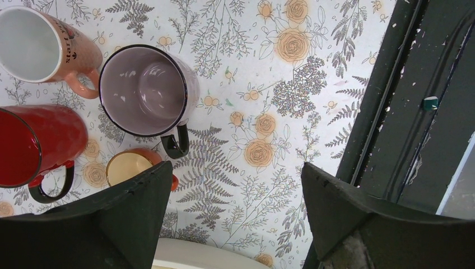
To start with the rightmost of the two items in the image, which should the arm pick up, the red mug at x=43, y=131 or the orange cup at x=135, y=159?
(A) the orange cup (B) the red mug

(A) the orange cup

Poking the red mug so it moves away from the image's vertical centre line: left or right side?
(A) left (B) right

(B) right

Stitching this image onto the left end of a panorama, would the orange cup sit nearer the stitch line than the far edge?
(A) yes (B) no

(B) no

